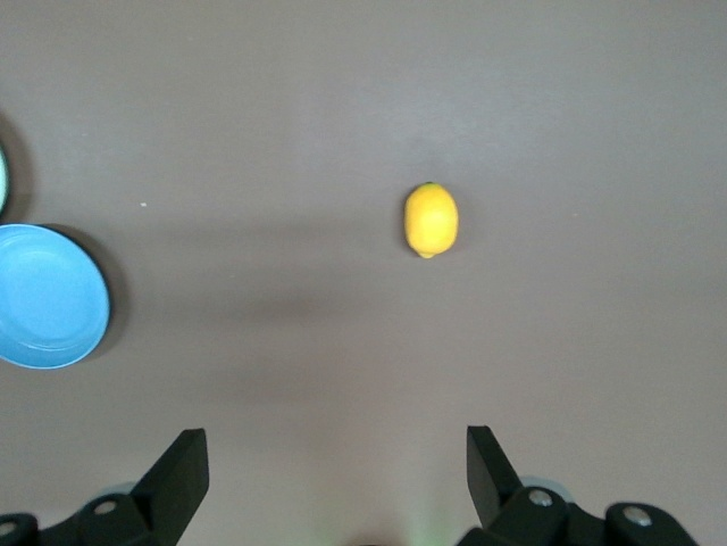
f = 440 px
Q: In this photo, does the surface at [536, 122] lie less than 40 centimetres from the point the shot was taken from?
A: No.
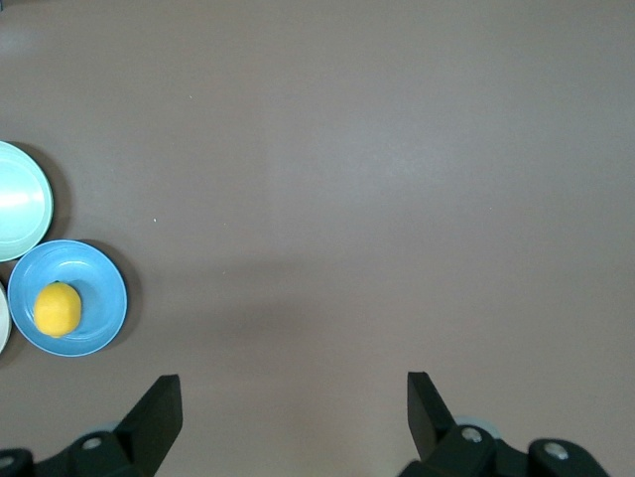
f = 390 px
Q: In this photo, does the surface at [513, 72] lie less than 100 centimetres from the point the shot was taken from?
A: Yes.
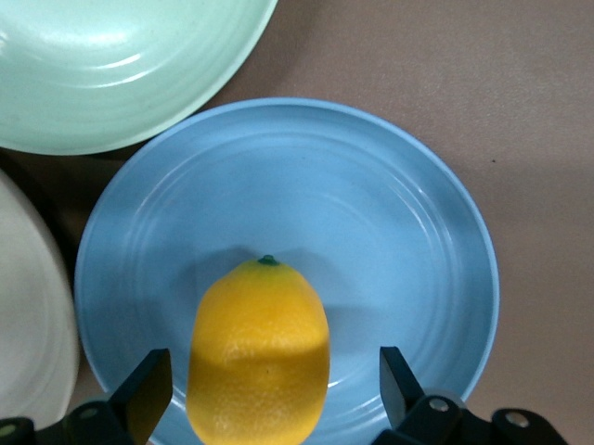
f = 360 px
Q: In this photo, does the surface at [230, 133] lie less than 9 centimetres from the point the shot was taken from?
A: No.
